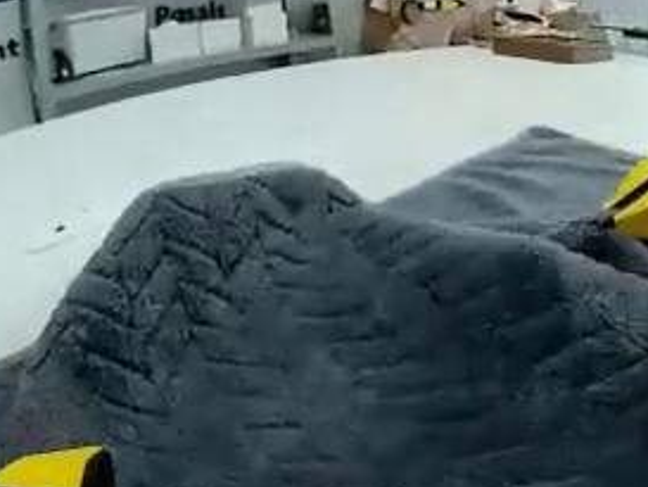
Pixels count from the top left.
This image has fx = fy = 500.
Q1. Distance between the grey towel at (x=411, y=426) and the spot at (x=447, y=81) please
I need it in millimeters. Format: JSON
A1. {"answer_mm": 773}

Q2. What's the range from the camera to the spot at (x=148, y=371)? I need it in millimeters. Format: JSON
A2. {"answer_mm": 182}

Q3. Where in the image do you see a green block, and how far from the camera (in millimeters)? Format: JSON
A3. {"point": null, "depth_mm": null}

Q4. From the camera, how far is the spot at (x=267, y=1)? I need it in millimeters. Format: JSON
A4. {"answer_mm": 2473}

